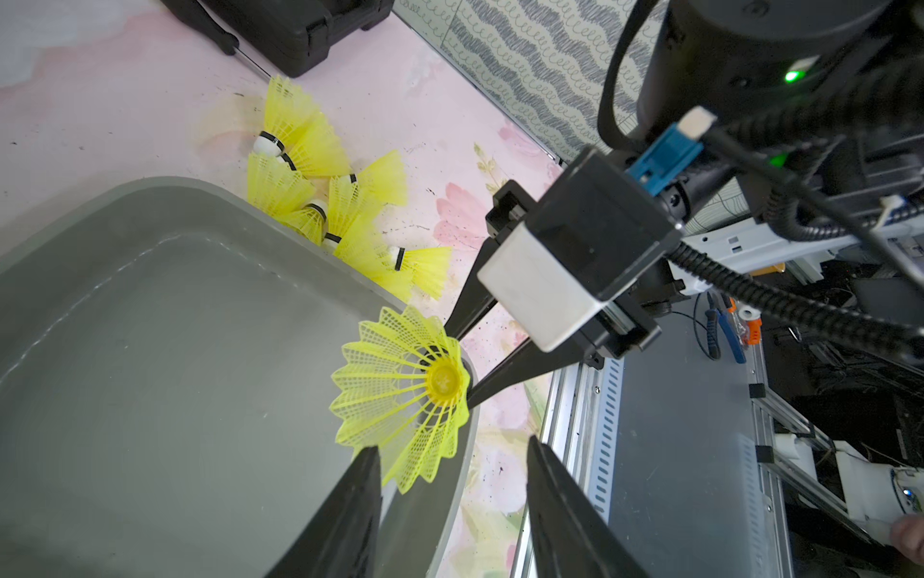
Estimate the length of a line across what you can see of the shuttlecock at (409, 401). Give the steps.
True span: about 6.4 cm
Opposite edges: (334, 373), (466, 422)
Span in pixels = sqrt((466 - 334)^2 + (422 - 373)^2) = 141 px
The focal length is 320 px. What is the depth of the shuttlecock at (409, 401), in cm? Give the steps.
Distance from the camera = focal length * true span / span in pixels = 320 * 6.4 / 141 = 14.5 cm
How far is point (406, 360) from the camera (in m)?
0.14
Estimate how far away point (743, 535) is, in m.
0.55
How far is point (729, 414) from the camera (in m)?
0.64
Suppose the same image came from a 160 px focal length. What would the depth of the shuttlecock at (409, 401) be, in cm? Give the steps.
Distance from the camera = focal length * true span / span in pixels = 160 * 6.4 / 141 = 7.3 cm
